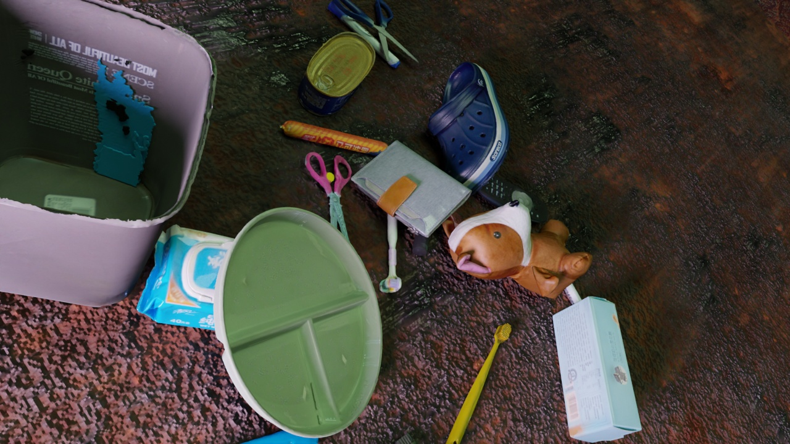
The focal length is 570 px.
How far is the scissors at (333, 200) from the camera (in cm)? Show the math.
Opposite edges: (310, 152), (348, 239)
Real span across the view: about 12.4 cm
Apparent span = sqrt((348 - 310)^2 + (239 - 152)^2) = 95 px
Depth = focal length * real span / apparent span = 570 * 12.4 / 95 = 74.4 cm
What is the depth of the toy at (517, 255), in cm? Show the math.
Opposite edges: (443, 224), (590, 265)
Real span across the view: about 20.4 cm
Apparent span = sqrt((590 - 443)^2 + (265 - 224)^2) = 153 px
Depth = focal length * real span / apparent span = 570 * 20.4 / 153 = 76.0 cm
